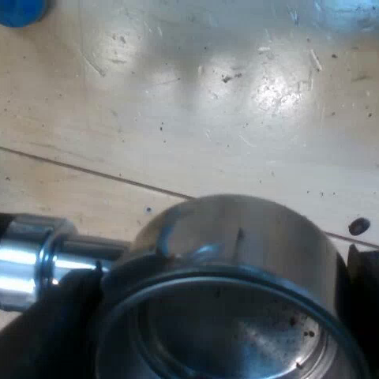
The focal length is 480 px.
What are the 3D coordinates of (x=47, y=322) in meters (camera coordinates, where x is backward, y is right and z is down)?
(-0.082, -0.024, 0.022)

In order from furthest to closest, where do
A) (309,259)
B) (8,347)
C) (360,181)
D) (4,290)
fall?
(360,181)
(4,290)
(309,259)
(8,347)

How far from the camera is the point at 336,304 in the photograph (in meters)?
0.094

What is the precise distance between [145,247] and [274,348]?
4.7 centimetres

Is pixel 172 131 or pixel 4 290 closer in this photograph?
pixel 4 290

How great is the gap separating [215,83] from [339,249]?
125 millimetres

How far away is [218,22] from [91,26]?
0.083 meters

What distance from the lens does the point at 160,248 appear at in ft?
0.315

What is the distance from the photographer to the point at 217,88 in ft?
0.922

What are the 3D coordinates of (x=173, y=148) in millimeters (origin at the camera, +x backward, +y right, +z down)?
(-310, -10, -26)

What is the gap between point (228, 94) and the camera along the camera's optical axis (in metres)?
0.280

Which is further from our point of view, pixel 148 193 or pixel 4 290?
pixel 148 193

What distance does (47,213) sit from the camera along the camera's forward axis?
1.243ft

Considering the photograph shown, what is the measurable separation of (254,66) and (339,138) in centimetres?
6.1

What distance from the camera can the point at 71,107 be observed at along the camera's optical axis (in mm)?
330

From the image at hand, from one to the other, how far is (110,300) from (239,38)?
20.3 centimetres

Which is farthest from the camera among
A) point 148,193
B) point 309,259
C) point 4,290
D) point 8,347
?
point 148,193

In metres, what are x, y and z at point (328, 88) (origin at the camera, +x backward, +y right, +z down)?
(-0.255, 0.074, -0.054)

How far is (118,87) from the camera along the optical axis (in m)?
0.309

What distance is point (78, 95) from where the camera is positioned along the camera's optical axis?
1.063 feet

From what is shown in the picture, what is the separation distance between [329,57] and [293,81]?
0.022m

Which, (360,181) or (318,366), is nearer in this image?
(318,366)

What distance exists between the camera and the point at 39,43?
320mm
